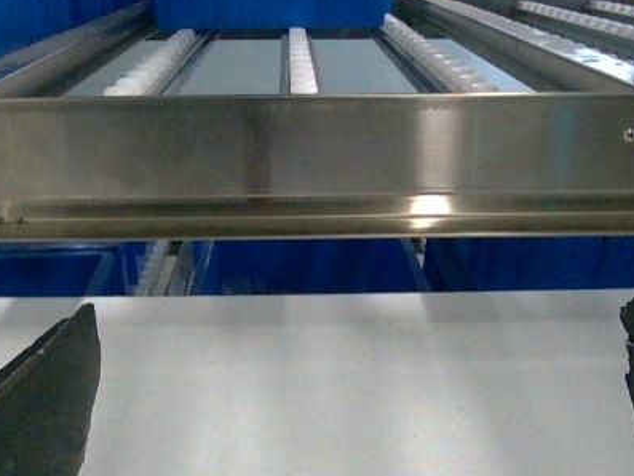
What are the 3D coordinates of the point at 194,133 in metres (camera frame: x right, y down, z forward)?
(-0.076, -0.065, 0.393)

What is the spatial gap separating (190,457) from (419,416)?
0.142 m

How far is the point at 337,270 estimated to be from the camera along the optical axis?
122.9 cm

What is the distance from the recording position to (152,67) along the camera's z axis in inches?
24.37

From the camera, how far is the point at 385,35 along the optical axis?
0.876m

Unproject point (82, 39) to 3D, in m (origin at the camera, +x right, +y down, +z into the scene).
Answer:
(-0.247, -0.210, 0.660)

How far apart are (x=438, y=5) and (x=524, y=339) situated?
684mm

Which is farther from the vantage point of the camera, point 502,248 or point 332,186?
point 502,248

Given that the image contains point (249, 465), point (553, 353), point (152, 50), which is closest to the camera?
point (249, 465)

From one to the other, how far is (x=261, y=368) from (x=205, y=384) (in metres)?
0.039

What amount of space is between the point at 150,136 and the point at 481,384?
26.9cm

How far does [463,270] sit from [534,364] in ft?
1.526

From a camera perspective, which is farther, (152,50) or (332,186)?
(152,50)

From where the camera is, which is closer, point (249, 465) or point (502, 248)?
point (249, 465)

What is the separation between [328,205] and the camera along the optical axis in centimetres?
42.7

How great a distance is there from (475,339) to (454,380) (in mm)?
47

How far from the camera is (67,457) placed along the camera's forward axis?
0.301 ft

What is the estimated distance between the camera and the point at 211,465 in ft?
1.248

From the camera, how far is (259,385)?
1.418 ft

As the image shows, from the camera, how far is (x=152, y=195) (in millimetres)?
412

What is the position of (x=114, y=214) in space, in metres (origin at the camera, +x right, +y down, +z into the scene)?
(-0.134, -0.015, 0.423)

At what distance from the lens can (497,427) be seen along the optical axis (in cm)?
40.7

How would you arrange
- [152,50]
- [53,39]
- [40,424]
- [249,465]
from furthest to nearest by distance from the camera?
1. [152,50]
2. [53,39]
3. [249,465]
4. [40,424]
